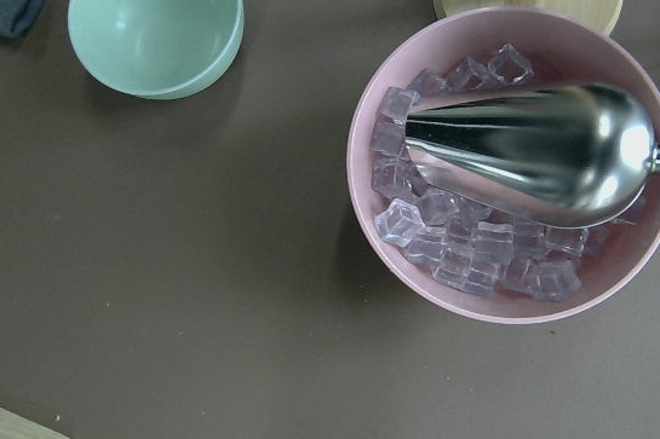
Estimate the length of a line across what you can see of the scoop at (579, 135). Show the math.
Real size ~ 8.5 cm
Edges: (574, 84), (590, 225)
Apparent size = sqrt((590 - 574)**2 + (225 - 84)**2) = 142 px
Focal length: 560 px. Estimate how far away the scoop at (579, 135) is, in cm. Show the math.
Depth = focal length * real size / apparent size = 560 * 8.5 / 142 = 33.5 cm
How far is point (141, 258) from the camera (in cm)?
45.1
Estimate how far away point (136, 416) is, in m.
0.434
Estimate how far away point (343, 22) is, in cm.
46.5
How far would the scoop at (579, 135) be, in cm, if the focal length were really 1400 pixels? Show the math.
Depth = focal length * real size / apparent size = 1400 * 8.5 / 142 = 83.8 cm
